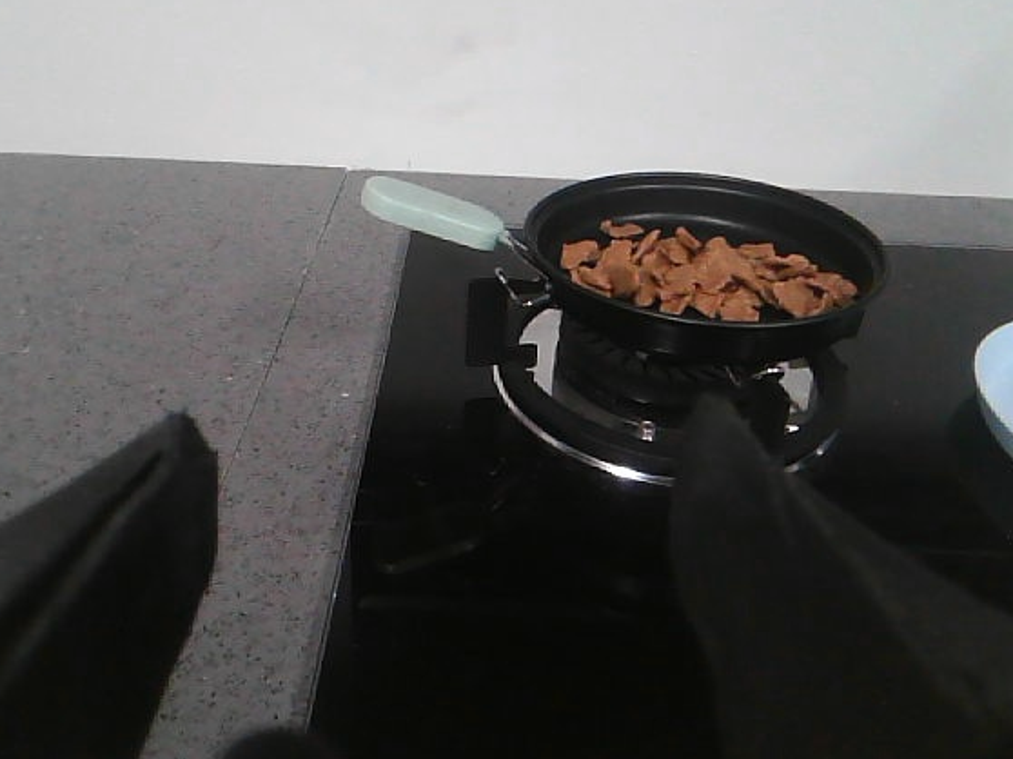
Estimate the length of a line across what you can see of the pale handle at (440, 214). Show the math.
Real size ≈ 6.5 cm
Edges: (362, 190), (502, 234)
Size in the image = √((502 - 362)² + (234 - 190)²) = 147 px
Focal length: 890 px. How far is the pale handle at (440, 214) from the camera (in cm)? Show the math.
Distance = focal length · real size / size in the image = 890 · 6.5 / 147 = 39.4 cm
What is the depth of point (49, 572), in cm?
7.6
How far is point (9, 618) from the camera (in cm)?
7.1
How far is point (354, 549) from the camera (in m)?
0.365
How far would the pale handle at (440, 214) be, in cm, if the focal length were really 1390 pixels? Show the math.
Distance = focal length · real size / size in the image = 1390 · 6.5 / 147 = 61.5 cm
